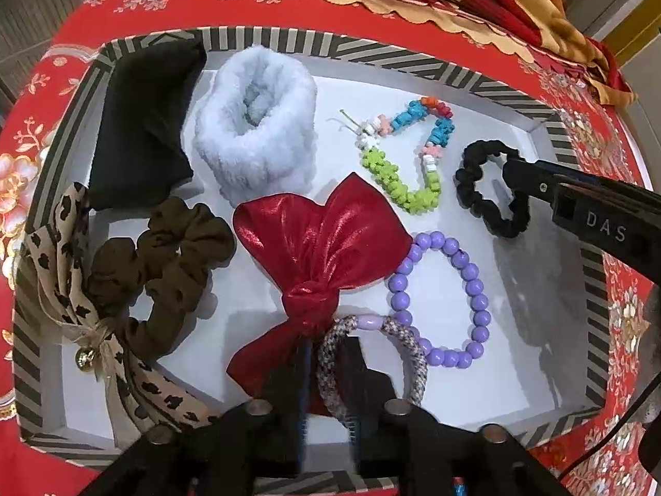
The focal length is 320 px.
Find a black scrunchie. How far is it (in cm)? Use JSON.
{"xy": [478, 152], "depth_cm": 17.7}
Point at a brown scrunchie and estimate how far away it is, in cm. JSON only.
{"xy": [174, 277], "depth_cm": 12.1}
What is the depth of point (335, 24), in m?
0.202
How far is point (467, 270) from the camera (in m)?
0.164
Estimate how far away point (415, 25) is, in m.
0.221
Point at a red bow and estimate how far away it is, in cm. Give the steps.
Position in the image: (315, 250)
Edge pixels: (236, 208), (333, 315)
Size in pixels = √((333 − 236)² + (315 − 208)²) = 144 px
Physical size ≈ 5.8 cm
Distance = focal length × physical size ÷ size in pixels = 320 × 5.8 ÷ 144 = 12.9 cm
